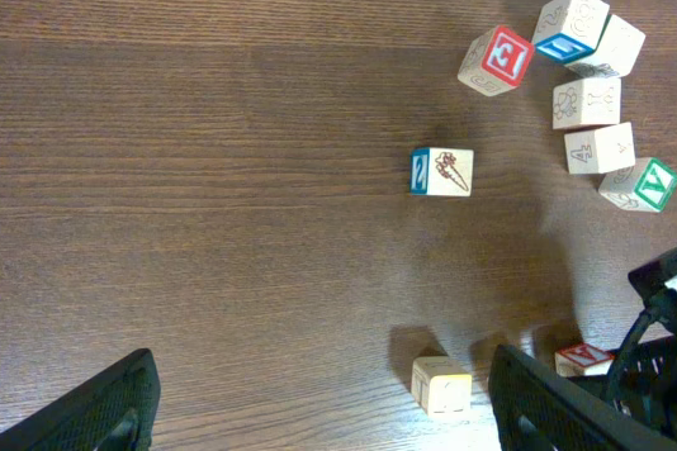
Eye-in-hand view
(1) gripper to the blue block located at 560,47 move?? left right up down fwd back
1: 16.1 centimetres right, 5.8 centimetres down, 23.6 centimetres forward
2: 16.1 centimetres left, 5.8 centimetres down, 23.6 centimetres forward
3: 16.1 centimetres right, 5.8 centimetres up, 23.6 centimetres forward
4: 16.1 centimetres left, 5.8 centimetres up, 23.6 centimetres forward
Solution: 3
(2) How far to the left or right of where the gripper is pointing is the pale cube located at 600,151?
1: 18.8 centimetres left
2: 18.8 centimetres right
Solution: 2
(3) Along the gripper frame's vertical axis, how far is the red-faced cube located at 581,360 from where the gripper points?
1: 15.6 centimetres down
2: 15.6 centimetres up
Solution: 1
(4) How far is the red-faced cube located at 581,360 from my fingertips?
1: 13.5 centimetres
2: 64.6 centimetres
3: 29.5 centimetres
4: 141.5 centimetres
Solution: 3
